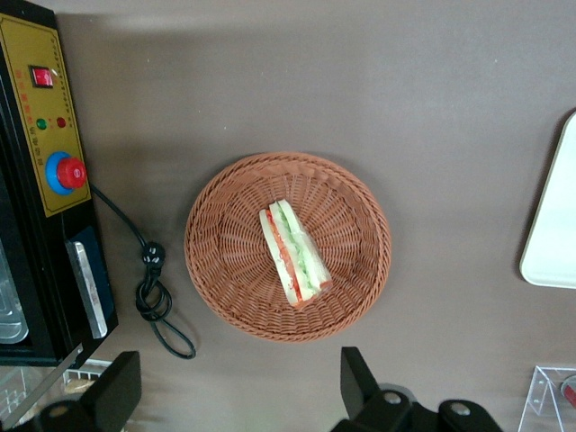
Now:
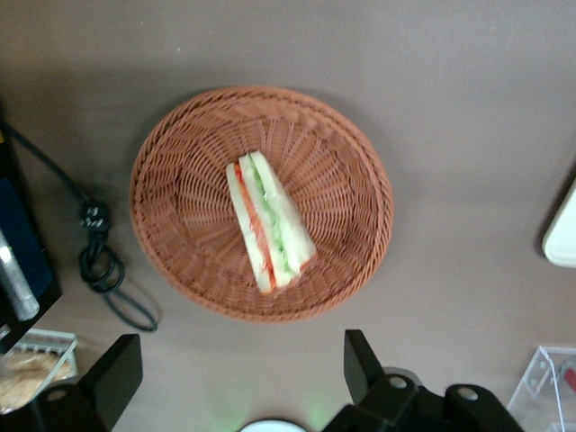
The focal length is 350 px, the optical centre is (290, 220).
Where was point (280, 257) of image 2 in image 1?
[304, 277]
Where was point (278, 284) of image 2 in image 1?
[303, 298]
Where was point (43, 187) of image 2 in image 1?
[113, 233]
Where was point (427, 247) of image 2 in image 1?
[423, 274]
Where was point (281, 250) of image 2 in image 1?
[304, 272]
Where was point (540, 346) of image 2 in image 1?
[537, 366]
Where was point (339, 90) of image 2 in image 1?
[344, 152]
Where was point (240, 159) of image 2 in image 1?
[270, 206]
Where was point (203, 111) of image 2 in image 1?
[244, 171]
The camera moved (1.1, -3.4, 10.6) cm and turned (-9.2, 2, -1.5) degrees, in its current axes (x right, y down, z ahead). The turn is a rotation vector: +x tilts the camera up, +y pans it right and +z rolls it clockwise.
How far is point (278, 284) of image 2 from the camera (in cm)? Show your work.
In image 1: (303, 298)
Lens distortion: small
With the camera's turn undone = (303, 298) rotated by (9.2, -2, 1.5) degrees = (289, 241)
Parallax in y = 241 - 284 = -43 px
Pixels from centre = 241 - 220 = 21 px
Depth = (focal length * move down - pixels from centre * move ahead) / parallax = (350 * (-3.4) - 21 * 10.6) / (-43) = (-1190 - 222.6) / (-43) = -1412.6 / (-43) = 32.9 cm
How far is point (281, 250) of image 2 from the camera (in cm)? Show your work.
In image 1: (304, 272)
Lens distortion: small
With the camera's turn undone = (304, 272) rotated by (9.2, -2, 1.5) degrees = (291, 216)
Parallax in y = 216 - 250 = -34 px
Pixels from centre = 216 - 220 = -4 px
Depth = (focal length * move down - pixels from centre * move ahead) / parallax = (350 * (-3.4) - (-4) * 10.6) / (-34) = (-1190 - (-42.4)) / (-34) = -1147.6 / (-34) = 33.8 cm
